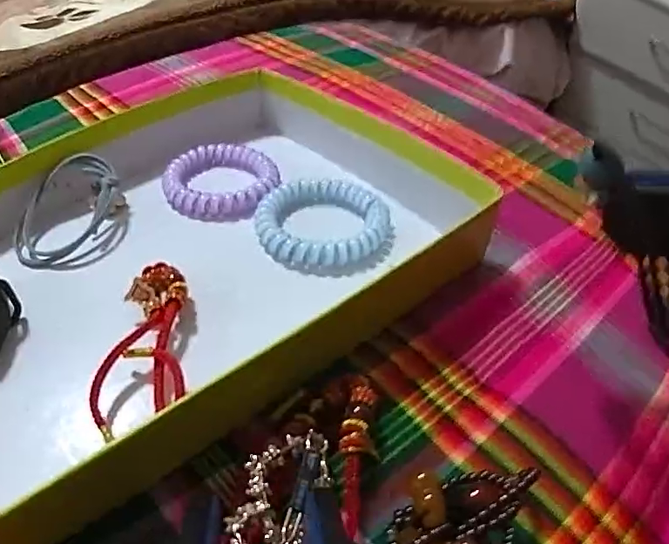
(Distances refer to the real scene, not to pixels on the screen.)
Straight-line distance, pixel 142,413 to pixel 118,498: 1.2 in.
The z-distance from the camera to pixel 548,131 is 12.6 in.
The range from the camera to pixel 206,463 is 5.6 in.
Looking through the camera, pixel 660,351 is about 7.6 in away.
The actual distance between pixel 660,351 and pixel 206,463 is close to 7.2 in.
